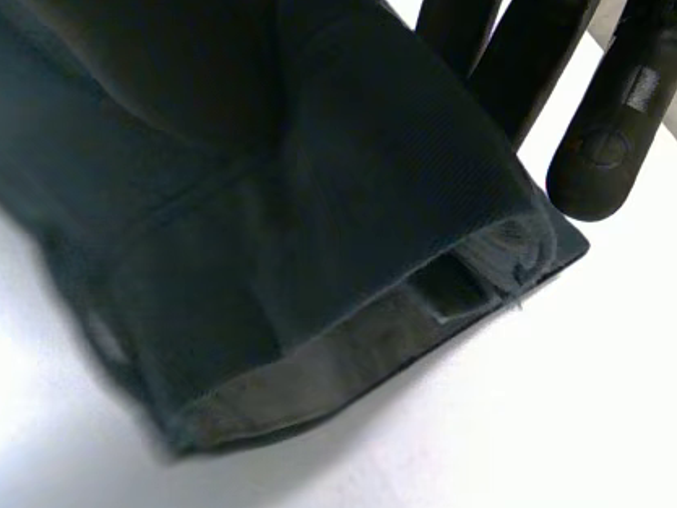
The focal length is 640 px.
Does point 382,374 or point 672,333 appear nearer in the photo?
point 382,374

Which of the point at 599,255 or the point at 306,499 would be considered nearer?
the point at 306,499

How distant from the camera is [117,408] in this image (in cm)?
24.8

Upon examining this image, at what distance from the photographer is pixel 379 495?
27.9 centimetres

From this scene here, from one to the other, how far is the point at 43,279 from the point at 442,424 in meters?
0.187

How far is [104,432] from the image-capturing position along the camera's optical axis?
0.796 ft

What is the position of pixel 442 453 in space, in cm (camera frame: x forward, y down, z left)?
(30.3, 9.3, -4.9)

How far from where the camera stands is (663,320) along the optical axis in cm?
45.3

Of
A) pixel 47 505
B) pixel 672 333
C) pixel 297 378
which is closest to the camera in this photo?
pixel 47 505

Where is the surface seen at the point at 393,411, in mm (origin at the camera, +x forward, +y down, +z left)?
(304, 73, -26)

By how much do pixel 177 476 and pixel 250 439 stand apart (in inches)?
1.24

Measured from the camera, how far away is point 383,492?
0.281 meters

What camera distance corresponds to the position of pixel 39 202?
26.5 centimetres

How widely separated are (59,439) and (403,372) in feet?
0.499

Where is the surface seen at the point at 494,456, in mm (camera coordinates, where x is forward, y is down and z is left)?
(317, 100, -77)

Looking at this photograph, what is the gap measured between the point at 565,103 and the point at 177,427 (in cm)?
46.0

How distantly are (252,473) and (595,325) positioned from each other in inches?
9.89

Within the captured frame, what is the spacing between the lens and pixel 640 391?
0.398m

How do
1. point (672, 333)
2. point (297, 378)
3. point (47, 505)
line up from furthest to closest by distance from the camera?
point (672, 333) → point (297, 378) → point (47, 505)

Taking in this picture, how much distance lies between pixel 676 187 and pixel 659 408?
27.5 centimetres

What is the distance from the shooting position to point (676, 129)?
2.152ft

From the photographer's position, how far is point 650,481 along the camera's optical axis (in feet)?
1.189

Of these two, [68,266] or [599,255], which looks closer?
[68,266]
